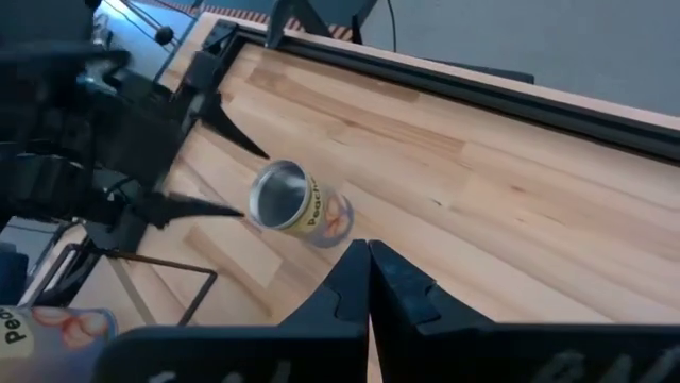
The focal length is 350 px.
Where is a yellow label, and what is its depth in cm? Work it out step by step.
Pixel: (17, 340)
Endpoints: (16, 357), (17, 313)
Apparent size = sqrt((17 - 16)^2 + (357 - 313)^2) = 44 px
True size ≈ 3.1 cm
Distance from the camera = focal length * true size / apparent size = 350 * 3.1 / 44 = 24.7 cm
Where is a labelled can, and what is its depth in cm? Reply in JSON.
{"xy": [55, 338], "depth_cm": 25.6}
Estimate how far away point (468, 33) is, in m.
1.369
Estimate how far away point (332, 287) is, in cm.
7.2
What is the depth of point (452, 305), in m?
0.065
